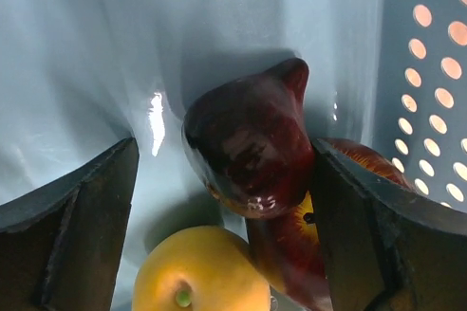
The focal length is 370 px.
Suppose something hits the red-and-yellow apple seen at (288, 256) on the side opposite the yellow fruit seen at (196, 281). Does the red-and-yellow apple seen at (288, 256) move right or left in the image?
left

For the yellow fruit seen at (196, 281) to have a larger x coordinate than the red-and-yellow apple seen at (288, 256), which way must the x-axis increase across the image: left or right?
left

